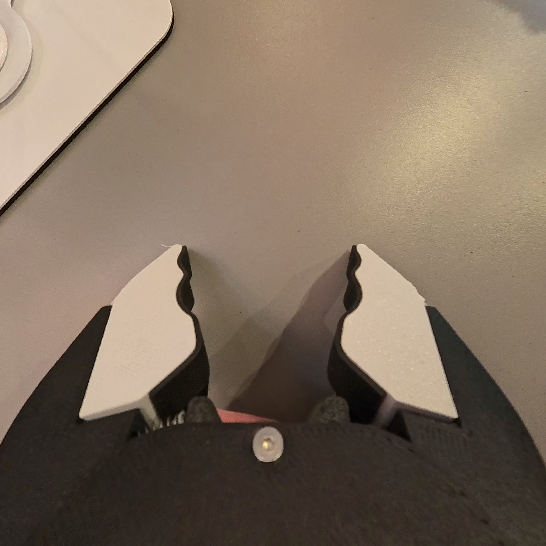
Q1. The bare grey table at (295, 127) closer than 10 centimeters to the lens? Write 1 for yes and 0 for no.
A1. 0

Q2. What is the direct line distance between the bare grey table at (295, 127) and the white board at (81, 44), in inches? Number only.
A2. 5.6

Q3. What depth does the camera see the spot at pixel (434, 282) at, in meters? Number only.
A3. 0.141

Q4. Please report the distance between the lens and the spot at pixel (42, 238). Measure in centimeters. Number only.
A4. 14.1

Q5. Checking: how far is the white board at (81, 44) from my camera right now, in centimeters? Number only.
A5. 15.3

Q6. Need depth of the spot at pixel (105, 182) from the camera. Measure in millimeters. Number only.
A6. 145

